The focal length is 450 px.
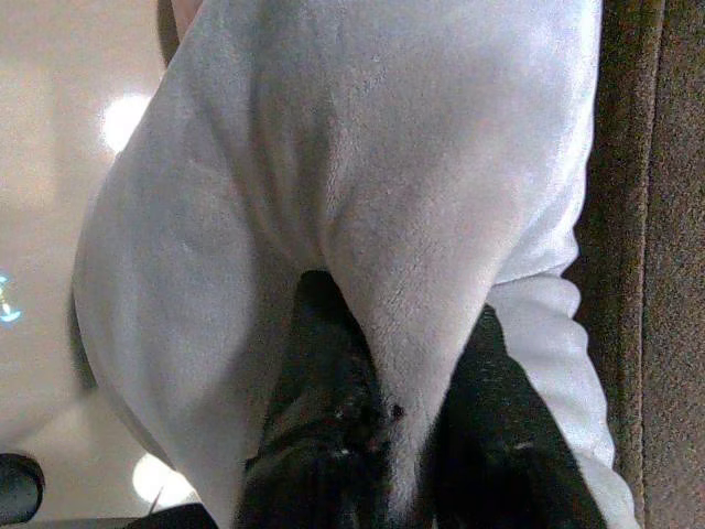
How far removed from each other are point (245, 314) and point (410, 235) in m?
0.056

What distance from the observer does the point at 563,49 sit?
3.06 inches

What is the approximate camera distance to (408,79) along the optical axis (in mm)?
72

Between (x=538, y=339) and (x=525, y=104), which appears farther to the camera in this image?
(x=538, y=339)

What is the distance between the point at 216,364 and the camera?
0.357ft

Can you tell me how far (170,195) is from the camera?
0.377ft

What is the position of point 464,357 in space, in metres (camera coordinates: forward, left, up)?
(0.062, -0.015, -0.013)

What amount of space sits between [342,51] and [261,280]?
0.174 ft

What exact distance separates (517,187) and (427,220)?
15mm

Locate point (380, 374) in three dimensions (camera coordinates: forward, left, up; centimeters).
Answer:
(6.1, -0.4, -1.5)

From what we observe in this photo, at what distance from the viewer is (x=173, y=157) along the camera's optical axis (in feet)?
0.377

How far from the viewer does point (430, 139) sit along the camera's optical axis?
0.069 meters

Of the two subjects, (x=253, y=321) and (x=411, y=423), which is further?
(x=253, y=321)

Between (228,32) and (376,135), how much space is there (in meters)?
0.051

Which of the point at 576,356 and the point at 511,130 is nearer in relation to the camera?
the point at 511,130

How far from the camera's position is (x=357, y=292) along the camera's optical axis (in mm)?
66

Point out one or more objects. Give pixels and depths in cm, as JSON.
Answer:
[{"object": "light grey pillow", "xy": [332, 165], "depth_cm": 7.3}]

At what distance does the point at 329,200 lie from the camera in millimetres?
73
